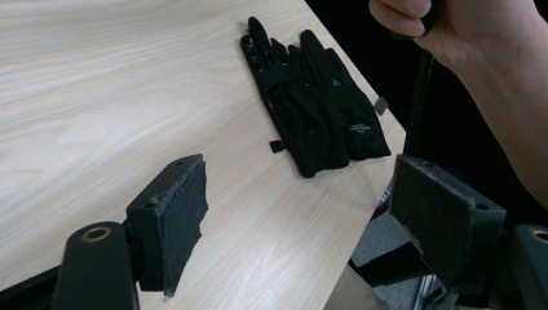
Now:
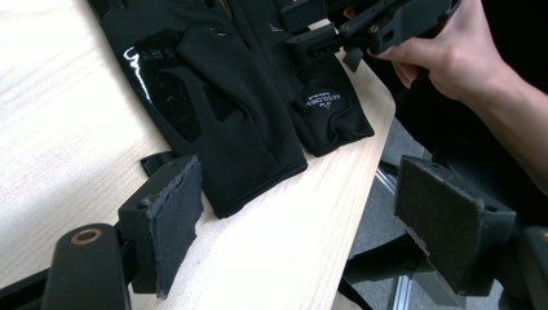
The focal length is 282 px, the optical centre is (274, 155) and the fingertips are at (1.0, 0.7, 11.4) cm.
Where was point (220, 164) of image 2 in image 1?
[306, 150]
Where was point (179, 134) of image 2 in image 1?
[288, 132]
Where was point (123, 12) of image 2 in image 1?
[265, 71]
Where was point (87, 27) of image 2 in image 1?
[248, 77]
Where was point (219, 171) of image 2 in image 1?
[306, 153]
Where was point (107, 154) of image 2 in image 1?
[255, 137]
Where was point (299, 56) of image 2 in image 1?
[347, 100]
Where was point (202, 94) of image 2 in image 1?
[297, 116]
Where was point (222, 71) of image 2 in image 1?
[308, 105]
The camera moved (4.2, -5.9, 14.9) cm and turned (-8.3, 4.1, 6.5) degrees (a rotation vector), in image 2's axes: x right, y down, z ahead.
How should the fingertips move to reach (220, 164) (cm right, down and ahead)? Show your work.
Same point in image 1: (306, 150)
Lens distortion: small
Corrected for the turn = (306, 150) rotated by (8.3, -4.1, -6.5) degrees = (283, 106)
Disparity in x = 283 - 220 = 63 px
Pixels from centre = 283 - 274 = 9 px
Depth = (focal length * move right - pixels from centre * move ahead) / disparity = (282 * 4.2 - 9 * 14.9) / 63 = (1184.4 - 134.1) / 63 = 1050.3 / 63 = 16.7 cm
Right of the camera = (x - centre x) * depth / focal length = (220 - 274) * 16.7 / 282 = -3.2 cm
Down from the camera = (y - centre y) * depth / focal length = (164 - 155) * 16.7 / 282 = 0.5 cm
From the fingertips = (right, down, depth) - fingertips = (-3.2, 0.5, 16.7) - (1.0, 0.7, 11.4) = (-4.2, -0.2, 5.3) cm
If I closed now, would that point be between the fingertips? no
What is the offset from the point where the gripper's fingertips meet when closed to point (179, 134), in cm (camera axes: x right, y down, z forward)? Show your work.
Same point in image 1: (288, 132)
Lens distortion: small
Corrected for the turn = (288, 132) rotated by (8.3, -4.1, -6.5) degrees = (263, 90)
Disparity in x = 263 - 179 = 84 px
Pixels from centre = 263 - 274 = -11 px
Depth = (focal length * move right - pixels from centre * move ahead) / disparity = (282 * 4.2 - (-11) * 14.9) / 84 = (1184.4 - (-163.9)) / 84 = 1348.3 / 84 = 16.1 cm
Right of the camera = (x - centre x) * depth / focal length = (179 - 274) * 16.1 / 282 = -5.4 cm
Down from the camera = (y - centre y) * depth / focal length = (134 - 155) * 16.1 / 282 = -1.2 cm
From the fingertips = (right, down, depth) - fingertips = (-5.4, -1.2, 16.1) - (1.0, 0.7, 11.4) = (-6.4, -1.9, 4.7) cm
If I closed now, would that point be between the fingertips? no
